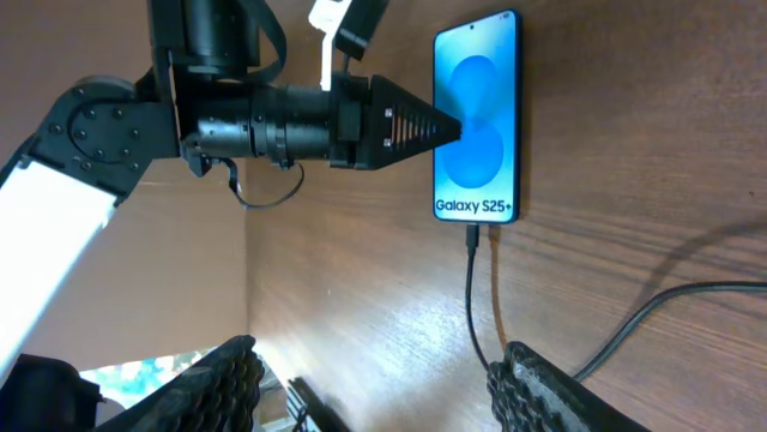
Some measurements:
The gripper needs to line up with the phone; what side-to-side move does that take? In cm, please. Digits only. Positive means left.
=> -7.5
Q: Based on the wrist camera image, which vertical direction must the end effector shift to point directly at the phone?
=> up
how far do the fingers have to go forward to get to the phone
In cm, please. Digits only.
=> 26.3
